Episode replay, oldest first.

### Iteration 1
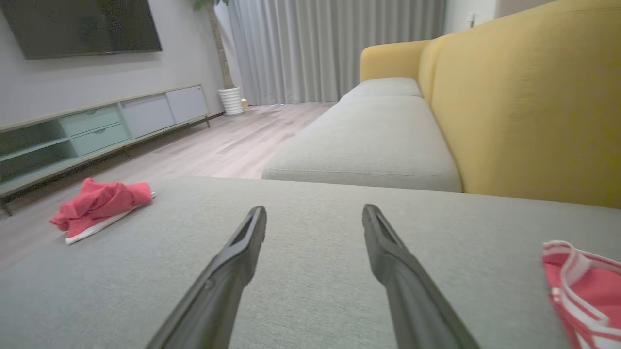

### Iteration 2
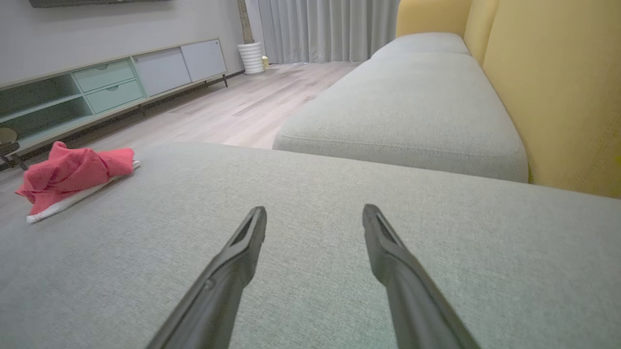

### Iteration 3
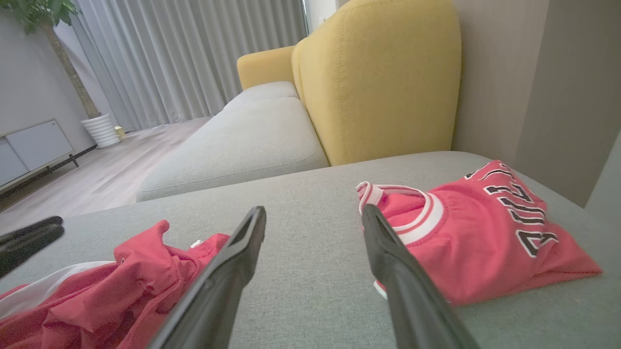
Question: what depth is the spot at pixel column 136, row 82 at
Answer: 3.314 m

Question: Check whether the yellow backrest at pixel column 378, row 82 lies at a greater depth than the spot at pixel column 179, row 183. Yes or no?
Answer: no

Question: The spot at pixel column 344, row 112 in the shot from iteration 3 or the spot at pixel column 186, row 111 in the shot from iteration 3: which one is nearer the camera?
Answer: the spot at pixel column 344, row 112 in the shot from iteration 3

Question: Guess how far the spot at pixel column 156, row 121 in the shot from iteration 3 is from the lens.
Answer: 3.610 m

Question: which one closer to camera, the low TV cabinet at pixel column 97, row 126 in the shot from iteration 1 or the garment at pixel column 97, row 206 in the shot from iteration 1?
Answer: the garment

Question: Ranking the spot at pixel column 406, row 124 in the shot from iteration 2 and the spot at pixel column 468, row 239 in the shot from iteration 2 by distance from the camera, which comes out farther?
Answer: the spot at pixel column 406, row 124 in the shot from iteration 2

